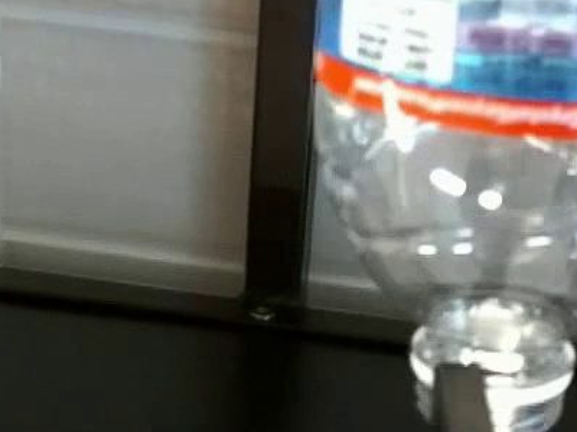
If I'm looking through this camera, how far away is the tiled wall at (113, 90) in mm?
483
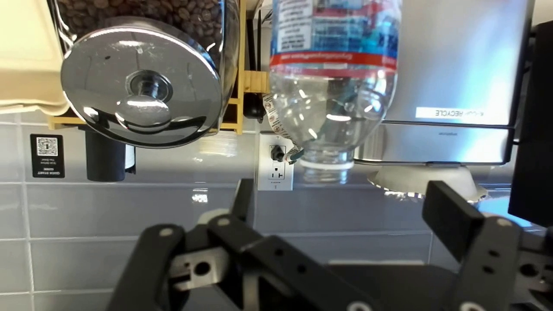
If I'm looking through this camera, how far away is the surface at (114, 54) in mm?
244
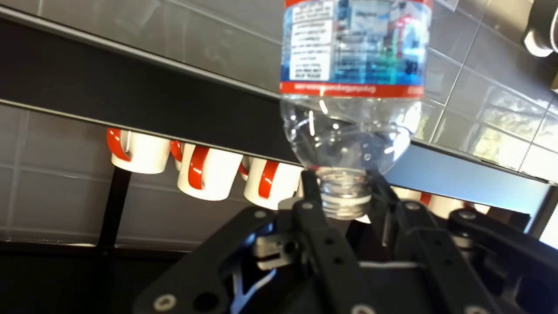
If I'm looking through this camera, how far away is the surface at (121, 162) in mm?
440
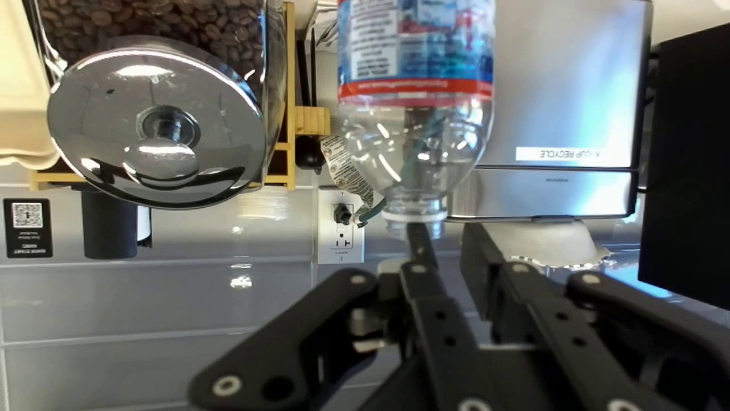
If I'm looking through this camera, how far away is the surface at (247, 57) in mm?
274
